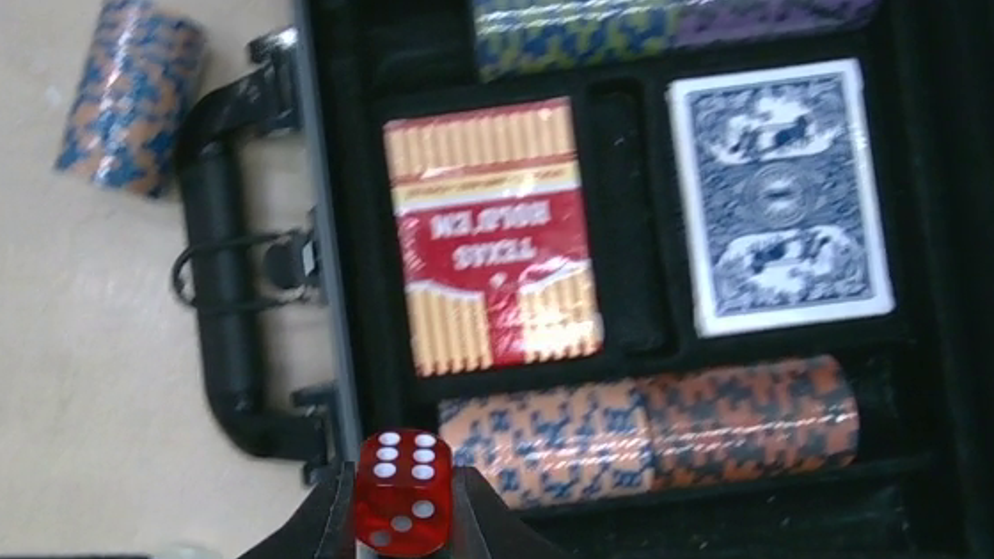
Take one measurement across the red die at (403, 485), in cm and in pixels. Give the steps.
Physical size ≈ 2.2 cm
Edge pixels: (401, 556), (405, 430)
Size in the image = sqrt((405 - 401)^2 + (556 - 430)^2) = 126 px
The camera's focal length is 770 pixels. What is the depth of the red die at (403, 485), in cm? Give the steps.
Depth = focal length * physical size / size in the image = 770 * 2.2 / 126 = 13.4 cm
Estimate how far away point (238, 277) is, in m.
0.286
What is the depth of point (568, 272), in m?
0.271
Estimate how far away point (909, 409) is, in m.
0.272
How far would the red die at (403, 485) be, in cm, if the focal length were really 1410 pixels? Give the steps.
Depth = focal length * physical size / size in the image = 1410 * 2.2 / 126 = 24.6 cm
